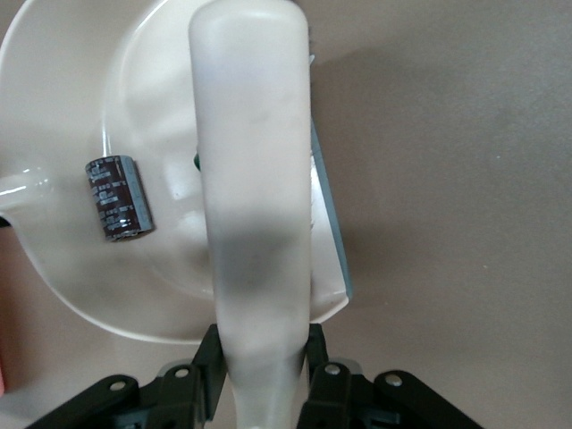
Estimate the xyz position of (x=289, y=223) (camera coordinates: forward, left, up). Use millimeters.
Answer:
(120, 0, -3)

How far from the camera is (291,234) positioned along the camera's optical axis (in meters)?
0.121

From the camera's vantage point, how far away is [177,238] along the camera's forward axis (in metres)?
0.213

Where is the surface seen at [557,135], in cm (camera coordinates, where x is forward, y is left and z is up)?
(15.8, -12.4, 3.7)

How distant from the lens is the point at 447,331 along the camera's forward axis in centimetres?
18.9

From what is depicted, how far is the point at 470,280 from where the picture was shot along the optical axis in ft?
0.594

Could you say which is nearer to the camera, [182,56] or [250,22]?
[250,22]

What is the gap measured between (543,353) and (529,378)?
0.052ft

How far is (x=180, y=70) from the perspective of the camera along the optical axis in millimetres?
202

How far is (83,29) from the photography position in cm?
17.8

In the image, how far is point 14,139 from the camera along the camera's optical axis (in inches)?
6.86

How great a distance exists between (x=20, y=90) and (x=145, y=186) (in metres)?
0.077

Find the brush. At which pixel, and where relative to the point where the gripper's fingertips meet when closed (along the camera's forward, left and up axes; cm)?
(254, 180), offset (-5.1, 0.0, 7.1)

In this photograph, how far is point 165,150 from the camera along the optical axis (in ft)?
0.683

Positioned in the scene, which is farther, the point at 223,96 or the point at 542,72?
the point at 542,72

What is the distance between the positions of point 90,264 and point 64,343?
0.174 m

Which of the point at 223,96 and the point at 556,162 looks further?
the point at 556,162

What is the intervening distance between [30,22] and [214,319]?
174mm
